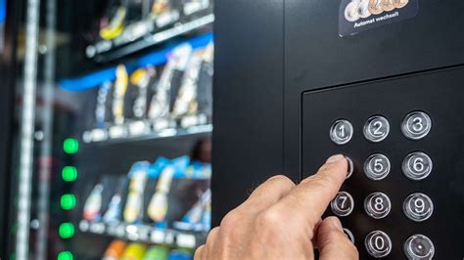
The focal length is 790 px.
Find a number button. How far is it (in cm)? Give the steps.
Position in the image: (418, 207)
Edge pixels: (403, 203), (433, 210)
Apparent size = sqrt((433 - 403)**2 + (210 - 203)**2) = 31 px
True size ~ 2.2 cm
Depth = focal length * true size / apparent size = 790 * 2.2 / 31 = 56.1 cm
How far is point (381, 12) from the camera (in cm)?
60.8
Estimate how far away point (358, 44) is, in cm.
61.7
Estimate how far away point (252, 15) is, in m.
0.700
